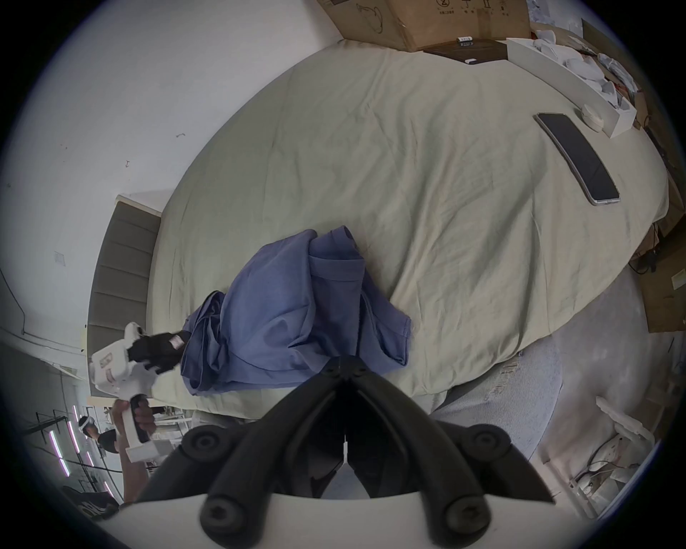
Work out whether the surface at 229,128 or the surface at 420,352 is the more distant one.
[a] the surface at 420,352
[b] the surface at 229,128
[b] the surface at 229,128
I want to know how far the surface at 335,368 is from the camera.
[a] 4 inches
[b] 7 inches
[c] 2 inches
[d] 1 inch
[a] 4 inches
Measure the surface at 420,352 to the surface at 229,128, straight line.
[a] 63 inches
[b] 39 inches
[b] 39 inches
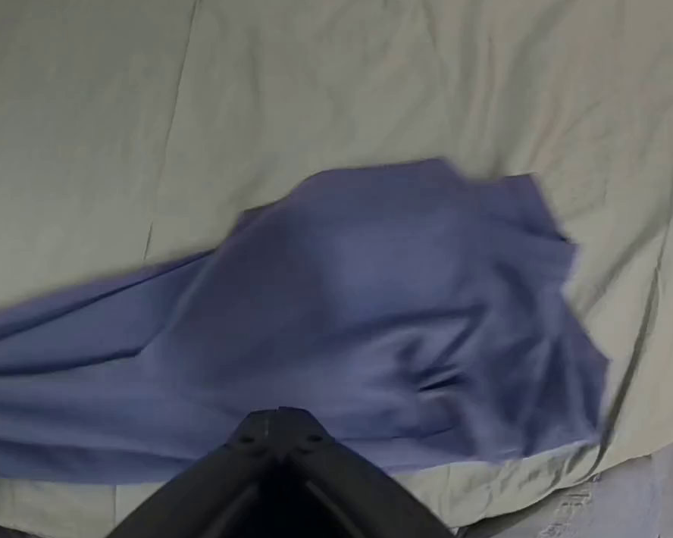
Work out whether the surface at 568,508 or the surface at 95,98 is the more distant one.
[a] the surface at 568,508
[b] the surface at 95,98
[b] the surface at 95,98
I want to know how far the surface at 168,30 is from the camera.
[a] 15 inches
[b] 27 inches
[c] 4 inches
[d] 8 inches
[a] 15 inches
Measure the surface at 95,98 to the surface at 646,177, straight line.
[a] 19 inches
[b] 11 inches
[a] 19 inches
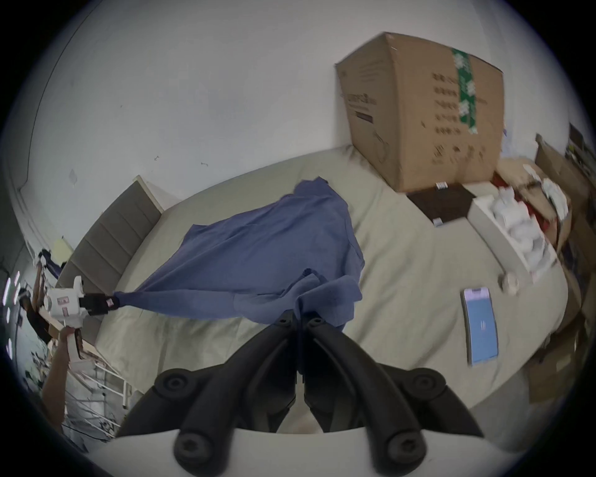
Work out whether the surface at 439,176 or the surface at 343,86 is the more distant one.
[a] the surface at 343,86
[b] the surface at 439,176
[a] the surface at 343,86
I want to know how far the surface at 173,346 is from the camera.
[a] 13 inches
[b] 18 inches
[a] 13 inches
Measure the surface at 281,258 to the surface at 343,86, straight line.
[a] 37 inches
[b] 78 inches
[a] 37 inches
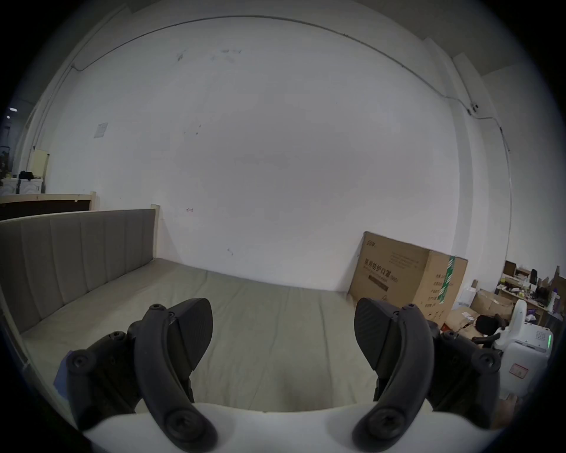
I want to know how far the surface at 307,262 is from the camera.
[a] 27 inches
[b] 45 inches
[b] 45 inches
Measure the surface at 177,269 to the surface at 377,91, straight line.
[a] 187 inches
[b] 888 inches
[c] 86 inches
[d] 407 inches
[c] 86 inches
